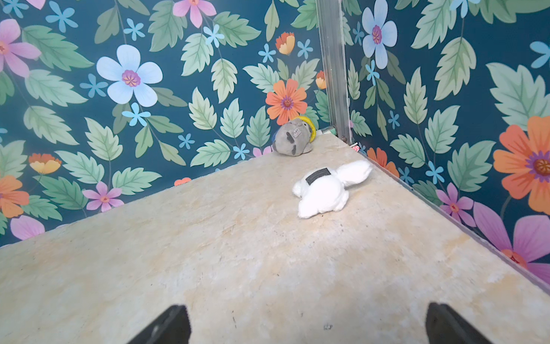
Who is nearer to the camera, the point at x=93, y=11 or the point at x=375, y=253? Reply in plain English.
Between the point at x=93, y=11 and the point at x=375, y=253, the one that comes first in depth is the point at x=375, y=253.
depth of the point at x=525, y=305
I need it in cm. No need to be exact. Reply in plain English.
From the viewpoint of this photo, the point at x=525, y=305 is 18 cm away.
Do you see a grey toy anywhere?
Yes
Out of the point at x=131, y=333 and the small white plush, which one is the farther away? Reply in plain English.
Depth comparison of the point at x=131, y=333 and the small white plush: the farther is the small white plush.
